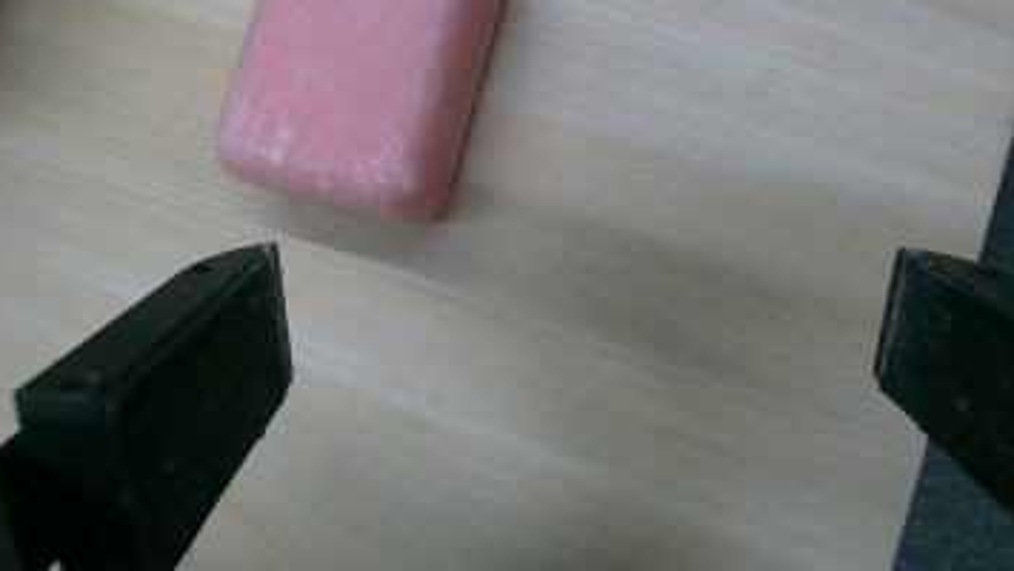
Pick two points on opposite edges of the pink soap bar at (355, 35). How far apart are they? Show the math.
Physical size: about 5.4 cm
Edges: (256, 9), (482, 70)
Size in the image = sqrt((482 - 256)^2 + (70 - 9)^2) = 234 px
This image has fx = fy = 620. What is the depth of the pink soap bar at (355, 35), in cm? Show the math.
Depth = focal length * physical size / size in the image = 620 * 5.4 / 234 = 14.3 cm
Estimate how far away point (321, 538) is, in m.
0.158
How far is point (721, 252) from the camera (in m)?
0.149
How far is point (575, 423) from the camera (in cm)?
15.0
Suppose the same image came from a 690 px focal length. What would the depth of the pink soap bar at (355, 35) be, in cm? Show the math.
Depth = focal length * physical size / size in the image = 690 * 5.4 / 234 = 15.9 cm
